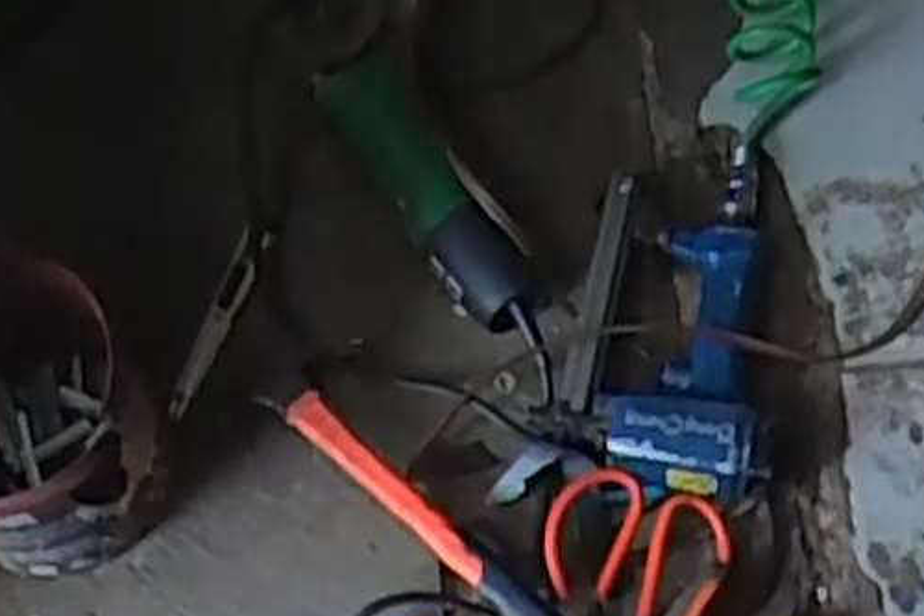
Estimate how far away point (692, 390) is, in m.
0.835
